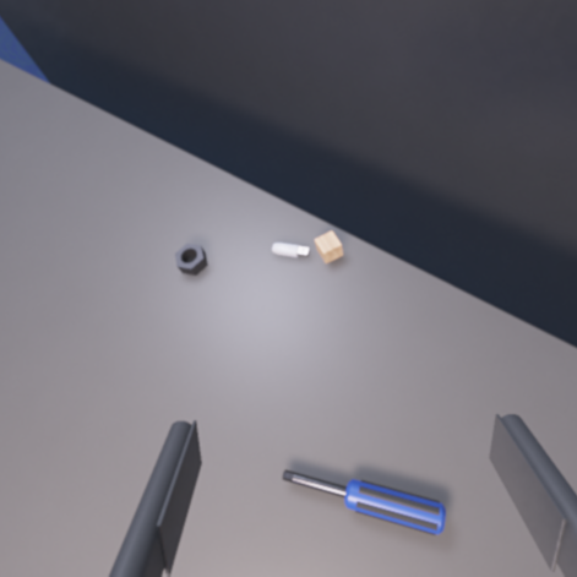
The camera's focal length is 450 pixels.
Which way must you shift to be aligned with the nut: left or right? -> Left!
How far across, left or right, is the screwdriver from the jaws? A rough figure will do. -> It's 53 millimeters to the right.
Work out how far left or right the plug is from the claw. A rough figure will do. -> It's 25 millimeters to the left.
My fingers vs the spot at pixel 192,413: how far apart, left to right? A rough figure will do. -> 120 millimeters to the left, more or less.
